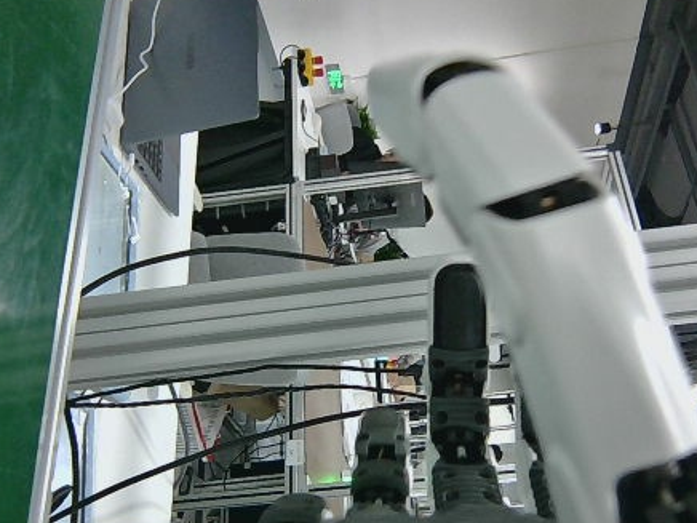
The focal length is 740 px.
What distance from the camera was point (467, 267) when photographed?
24.3 centimetres

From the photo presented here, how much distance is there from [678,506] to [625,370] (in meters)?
0.020

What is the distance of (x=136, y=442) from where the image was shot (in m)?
1.096

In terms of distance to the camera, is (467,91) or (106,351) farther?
(106,351)

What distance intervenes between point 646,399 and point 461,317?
0.431 ft

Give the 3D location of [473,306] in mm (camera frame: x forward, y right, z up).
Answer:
(235, 40, -14)

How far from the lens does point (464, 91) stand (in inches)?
6.11

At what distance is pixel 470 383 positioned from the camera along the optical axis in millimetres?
225

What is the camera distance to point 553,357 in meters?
0.110

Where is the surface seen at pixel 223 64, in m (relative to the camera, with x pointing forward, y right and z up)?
(1.211, -0.198, 0.310)

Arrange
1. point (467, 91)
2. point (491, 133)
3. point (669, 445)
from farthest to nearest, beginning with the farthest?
1. point (467, 91)
2. point (491, 133)
3. point (669, 445)

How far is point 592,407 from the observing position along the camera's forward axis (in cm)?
10.4

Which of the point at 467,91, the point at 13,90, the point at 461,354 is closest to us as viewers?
the point at 467,91

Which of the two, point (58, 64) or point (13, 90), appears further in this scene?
point (58, 64)

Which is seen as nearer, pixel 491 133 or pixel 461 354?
pixel 491 133

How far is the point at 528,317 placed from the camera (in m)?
0.115

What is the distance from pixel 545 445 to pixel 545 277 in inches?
1.02

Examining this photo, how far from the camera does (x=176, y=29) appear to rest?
1.268 meters

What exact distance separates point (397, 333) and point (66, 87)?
9.58 inches

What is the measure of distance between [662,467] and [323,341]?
0.402m

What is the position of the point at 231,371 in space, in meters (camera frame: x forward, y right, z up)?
(0.509, -0.080, -0.076)

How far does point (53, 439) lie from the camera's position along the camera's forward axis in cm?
34.5
